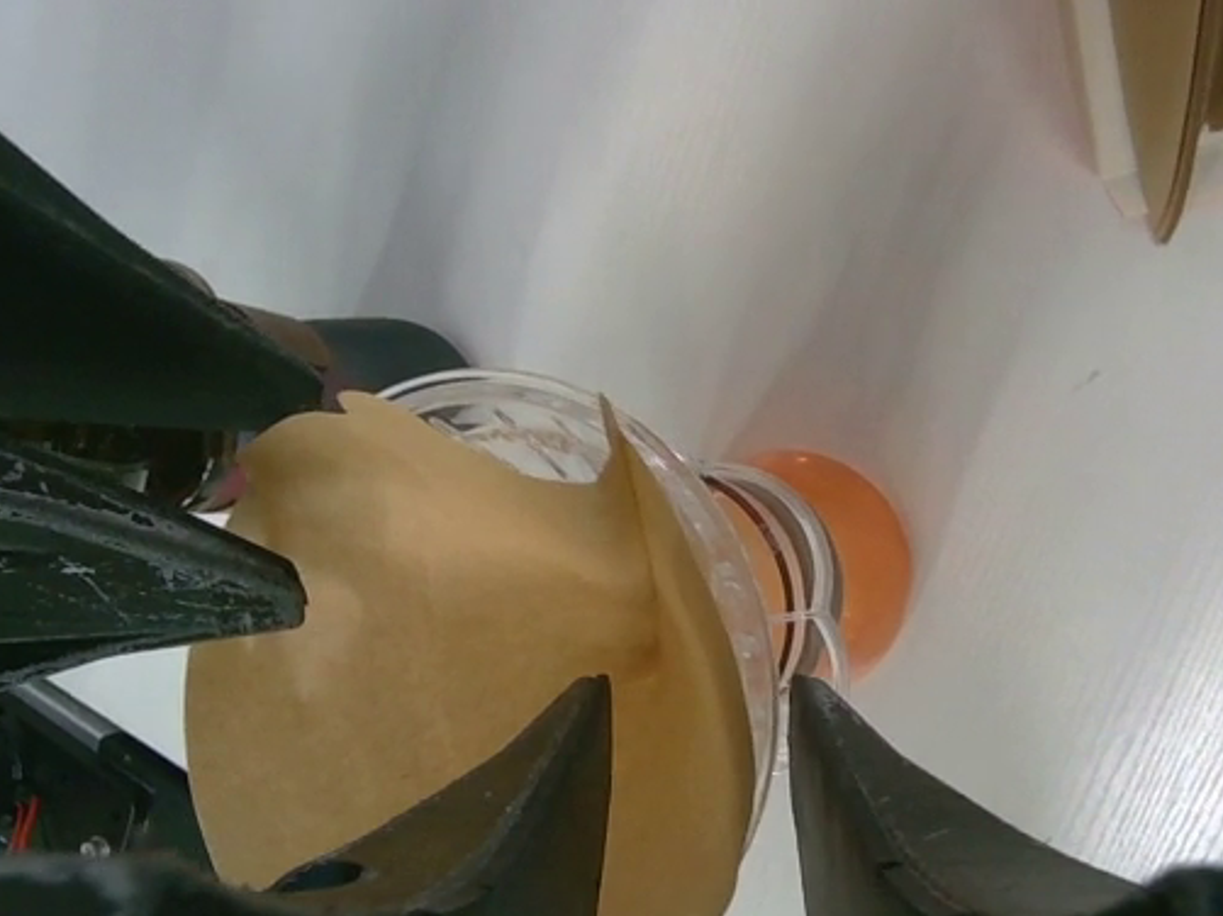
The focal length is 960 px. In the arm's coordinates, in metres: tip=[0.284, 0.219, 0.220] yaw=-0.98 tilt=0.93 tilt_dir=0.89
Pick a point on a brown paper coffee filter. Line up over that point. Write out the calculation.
Brown paper coffee filter: pixel (451, 654)
Where the gripper would land: (697, 694)
Error right in the picture ~ -0.037 m
Error up in the picture ~ 0.006 m
Picture right, in the arm's axes = (cos(yaw), sin(yaw)) = (cos(-0.98), sin(-0.98)) = (0.557, -0.830)
Picture up, in the arm's axes = (-sin(yaw), cos(yaw)) = (0.830, 0.557)
Move = error right * picture right + error up * picture up = -0.037 * (0.557, -0.830) + 0.006 * (0.830, 0.557) = (-0.016, 0.034) m
Goal = tip + move = (0.284, 0.219) + (-0.016, 0.034) = (0.268, 0.253) m
Length of the move = sqrt((-0.016)**2 + 0.034**2) = 0.038 m
Lined up to begin with (within 0.02 m)? 0.038 >= 0.02, so no
